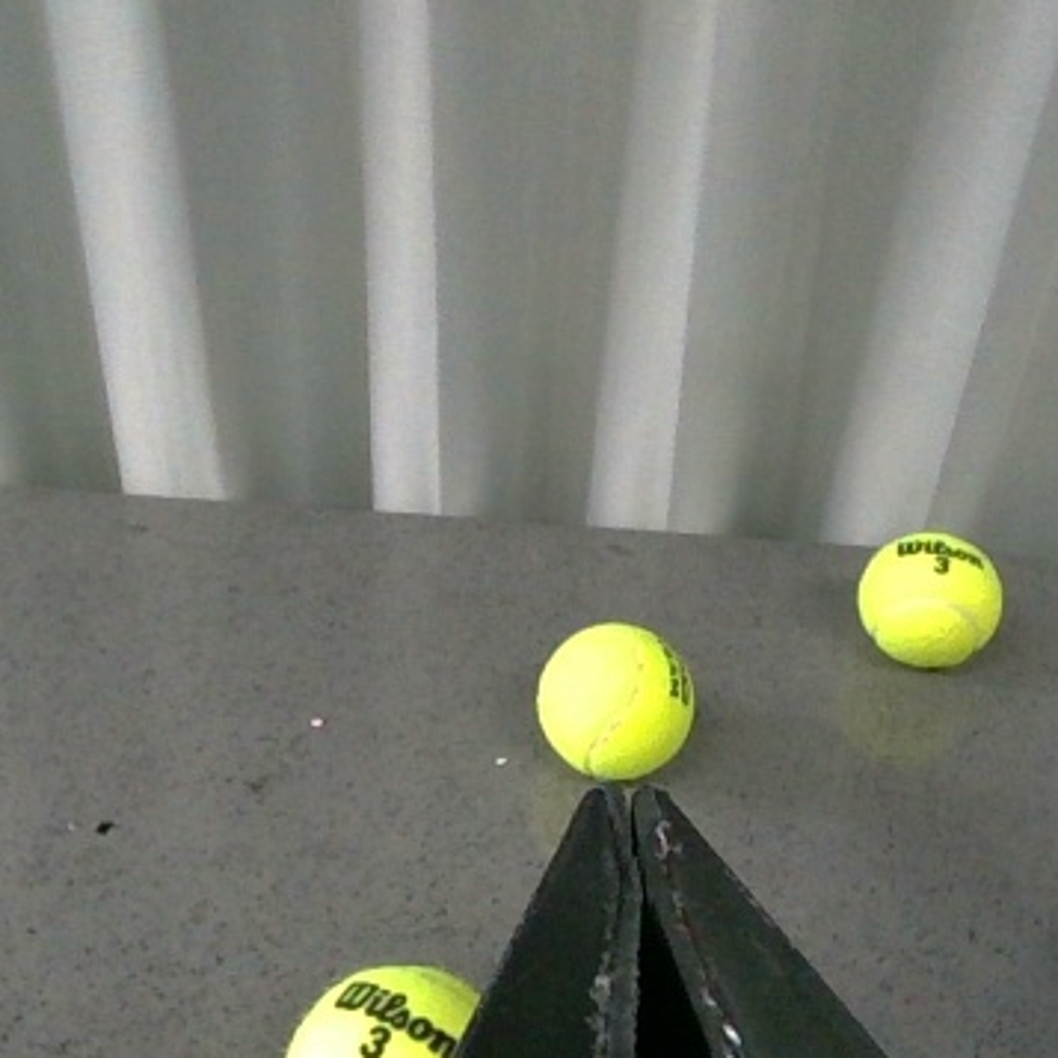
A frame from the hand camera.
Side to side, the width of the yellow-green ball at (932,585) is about 6.7 cm.
